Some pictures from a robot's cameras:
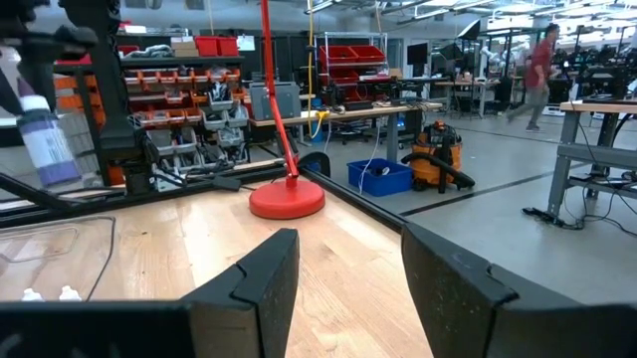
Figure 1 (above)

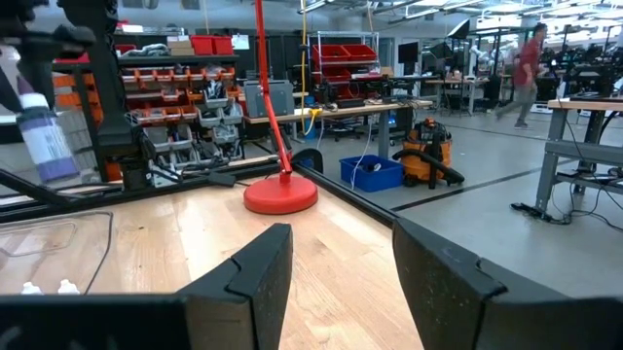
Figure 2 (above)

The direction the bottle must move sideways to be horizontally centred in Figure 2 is right.
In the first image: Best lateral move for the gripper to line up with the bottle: left.
